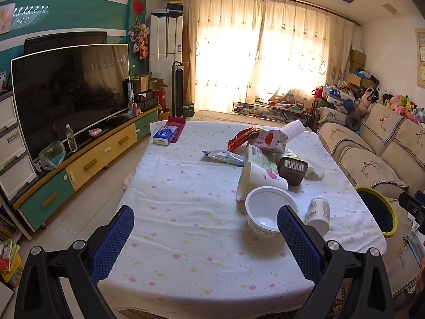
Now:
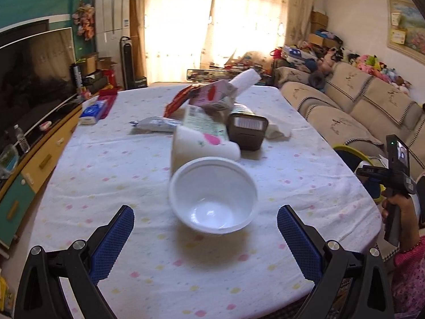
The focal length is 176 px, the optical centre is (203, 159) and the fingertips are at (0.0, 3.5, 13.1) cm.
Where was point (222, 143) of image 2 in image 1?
[277, 178]
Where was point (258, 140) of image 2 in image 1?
[299, 178]
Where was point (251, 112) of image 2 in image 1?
[296, 157]
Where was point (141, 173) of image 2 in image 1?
[214, 192]
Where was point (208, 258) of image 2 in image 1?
[260, 252]
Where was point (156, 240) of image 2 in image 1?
[227, 238]
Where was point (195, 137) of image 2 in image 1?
[262, 171]
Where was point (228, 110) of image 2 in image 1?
[280, 153]
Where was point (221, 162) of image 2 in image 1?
[277, 190]
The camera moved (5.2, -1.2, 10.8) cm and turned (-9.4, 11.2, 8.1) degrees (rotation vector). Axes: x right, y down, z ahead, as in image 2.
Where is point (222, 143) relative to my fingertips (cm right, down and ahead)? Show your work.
In image 1: (277, 178)
Lens distortion: too large to triangulate
Depth by eye: about 22.4 cm
Right of the camera = (x - centre x) * depth / focal length = (222 - 203) * 22.4 / 176 = 2.4 cm
Down from the camera = (y - centre y) * depth / focal length = (143 - 159) * 22.4 / 176 = -2.0 cm
Offset = (right, down, depth) - fingertips = (2.4, -2.0, 22.4) - (0.0, 3.5, 13.1) = (2.4, -5.5, 9.3) cm
Would the fingertips close on that exact spot? no
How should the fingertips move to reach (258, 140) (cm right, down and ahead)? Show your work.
In image 1: (299, 178)
Lens distortion: too large to triangulate
Depth by eye: about 28.2 cm
Right of the camera: about 9.1 cm
Down from the camera: about -3.1 cm
Offset = (right, down, depth) - fingertips = (9.1, -3.1, 28.2) - (0.0, 3.5, 13.1) = (9.1, -6.6, 15.1) cm
Would the fingertips close on that exact spot? no
